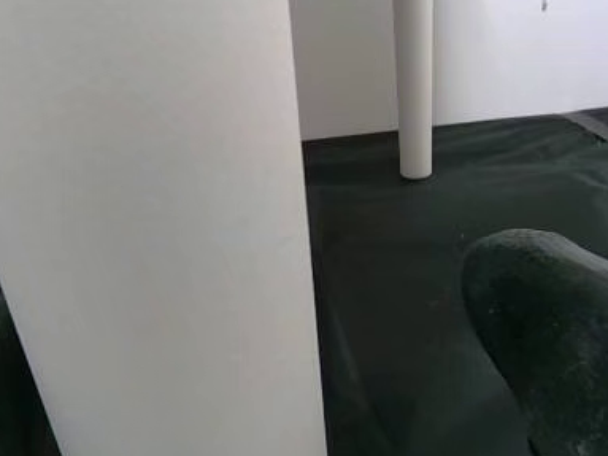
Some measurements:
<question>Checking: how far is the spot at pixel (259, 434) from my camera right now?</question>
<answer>The depth is 7.3 cm.</answer>
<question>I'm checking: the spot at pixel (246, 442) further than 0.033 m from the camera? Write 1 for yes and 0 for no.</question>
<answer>1</answer>
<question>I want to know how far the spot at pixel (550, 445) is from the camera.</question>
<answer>About 7.8 cm.</answer>
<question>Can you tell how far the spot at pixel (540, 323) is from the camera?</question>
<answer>Approximately 8.2 cm.</answer>
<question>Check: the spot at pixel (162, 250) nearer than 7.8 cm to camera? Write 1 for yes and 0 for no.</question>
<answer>1</answer>
